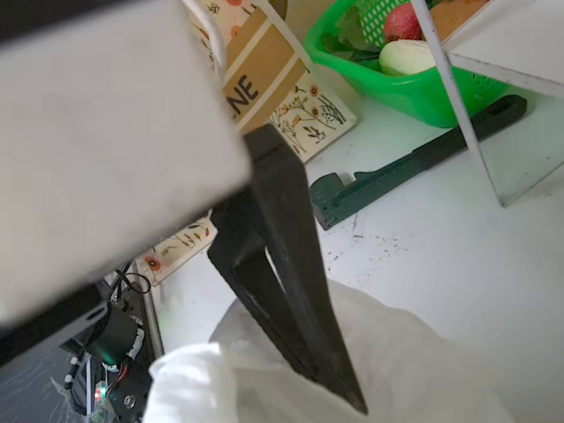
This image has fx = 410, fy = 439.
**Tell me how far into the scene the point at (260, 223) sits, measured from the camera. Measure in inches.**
5.0 inches from the camera.

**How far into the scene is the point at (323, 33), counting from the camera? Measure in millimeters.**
578 millimeters.

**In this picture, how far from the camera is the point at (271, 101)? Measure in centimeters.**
Roughly 52.0 centimeters.

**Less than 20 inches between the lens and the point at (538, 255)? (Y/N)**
Y

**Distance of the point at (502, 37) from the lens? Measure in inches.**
Roughly 11.0 inches.

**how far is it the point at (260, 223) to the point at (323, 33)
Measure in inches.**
My estimate is 20.1 inches.

